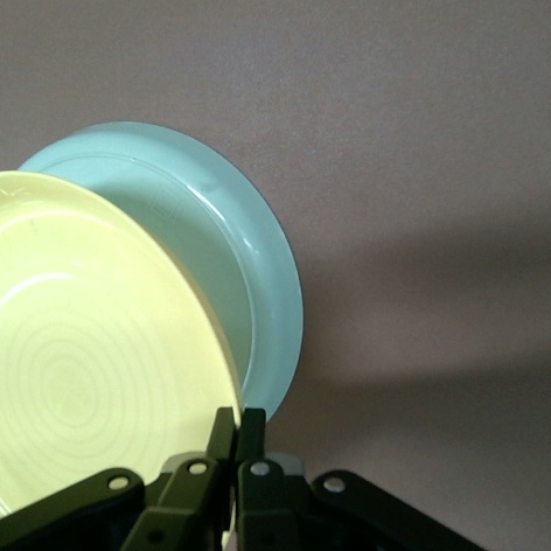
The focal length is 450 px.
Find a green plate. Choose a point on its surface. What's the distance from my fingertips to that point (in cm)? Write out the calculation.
Where the fingertips would meet: at (244, 437), depth ≈ 16.4 cm
Green plate: at (237, 259), depth ≈ 20.4 cm
Ahead = object depth - fingertip depth = 20.4 - 16.4 = 4.0 cm
Right of the fingertips ≈ -0.5 cm
Down from the fingertips ≈ -6.6 cm
Distance = √(ahead² + right² + down²) = √(4.0² + (-0.5)² + (-6.6)²) = 7.7 cm
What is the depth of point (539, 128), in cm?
16.8
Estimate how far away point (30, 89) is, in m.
0.235
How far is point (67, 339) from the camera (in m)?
0.196
